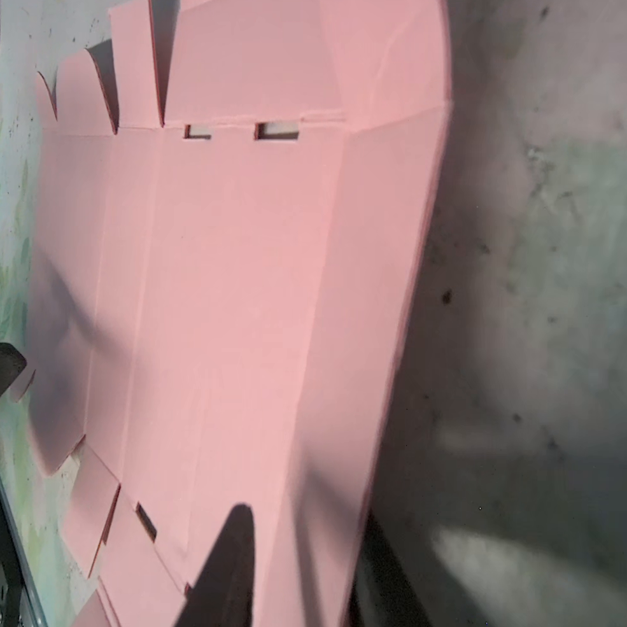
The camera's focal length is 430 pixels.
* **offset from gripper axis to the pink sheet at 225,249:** 1.9 cm left; 3.5 cm up
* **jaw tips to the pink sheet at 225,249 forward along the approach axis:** 6.1 cm
